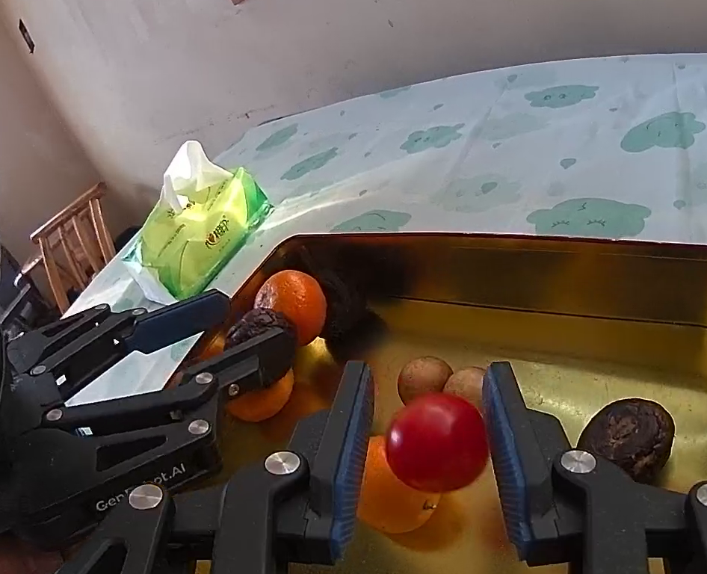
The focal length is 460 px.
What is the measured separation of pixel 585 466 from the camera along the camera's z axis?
7.3 centimetres

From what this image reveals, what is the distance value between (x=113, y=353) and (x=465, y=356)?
0.168 m

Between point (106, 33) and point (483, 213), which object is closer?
point (483, 213)

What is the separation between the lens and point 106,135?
1872 millimetres

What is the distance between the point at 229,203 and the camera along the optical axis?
399mm

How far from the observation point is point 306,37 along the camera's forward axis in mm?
746

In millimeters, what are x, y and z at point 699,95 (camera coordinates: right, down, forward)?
(260, -146, 256)

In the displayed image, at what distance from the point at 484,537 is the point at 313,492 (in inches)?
4.00

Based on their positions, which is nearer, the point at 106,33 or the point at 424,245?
the point at 424,245

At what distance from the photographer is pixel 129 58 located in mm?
1209

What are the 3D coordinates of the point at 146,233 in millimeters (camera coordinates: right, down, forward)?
(-188, -45, 384)

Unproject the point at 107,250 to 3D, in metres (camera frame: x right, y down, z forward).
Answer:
(-0.680, -0.087, 1.132)

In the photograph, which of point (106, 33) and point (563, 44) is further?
point (106, 33)

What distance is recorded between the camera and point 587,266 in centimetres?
16.4

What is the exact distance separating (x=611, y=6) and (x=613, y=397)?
1.590 feet

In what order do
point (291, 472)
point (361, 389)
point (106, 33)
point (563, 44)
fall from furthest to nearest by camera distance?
point (106, 33) → point (563, 44) → point (361, 389) → point (291, 472)

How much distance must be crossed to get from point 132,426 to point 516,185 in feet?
0.860

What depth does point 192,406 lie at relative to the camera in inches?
6.08

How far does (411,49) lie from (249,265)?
0.460 metres

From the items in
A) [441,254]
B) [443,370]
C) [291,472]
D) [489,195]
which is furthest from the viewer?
[489,195]

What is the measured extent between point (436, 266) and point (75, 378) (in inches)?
7.06

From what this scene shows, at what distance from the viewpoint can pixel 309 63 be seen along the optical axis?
791mm

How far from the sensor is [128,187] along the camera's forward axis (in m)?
2.204
